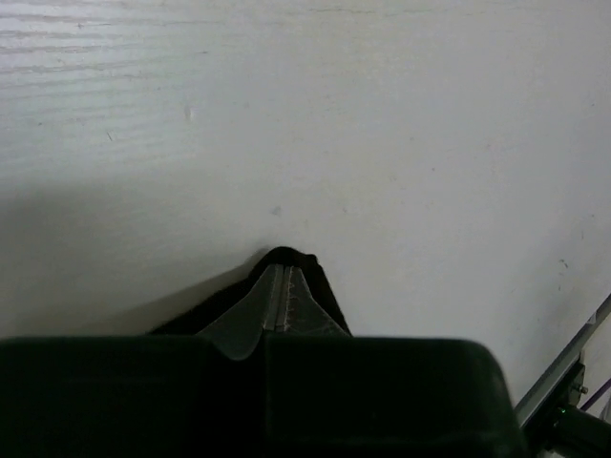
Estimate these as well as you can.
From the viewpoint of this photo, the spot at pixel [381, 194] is 20.4 centimetres away.
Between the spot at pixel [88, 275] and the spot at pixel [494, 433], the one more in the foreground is the spot at pixel [494, 433].
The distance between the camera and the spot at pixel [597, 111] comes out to 37.9 centimetres.
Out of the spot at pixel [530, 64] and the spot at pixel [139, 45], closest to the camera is the spot at pixel [139, 45].
